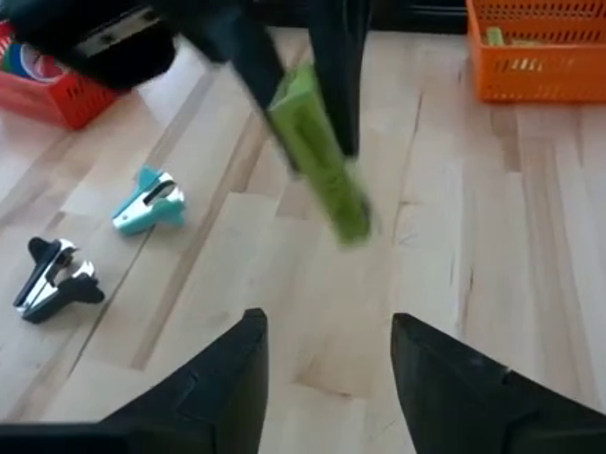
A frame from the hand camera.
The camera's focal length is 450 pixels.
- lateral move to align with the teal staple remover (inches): 4.5 left
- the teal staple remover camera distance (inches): 12.9
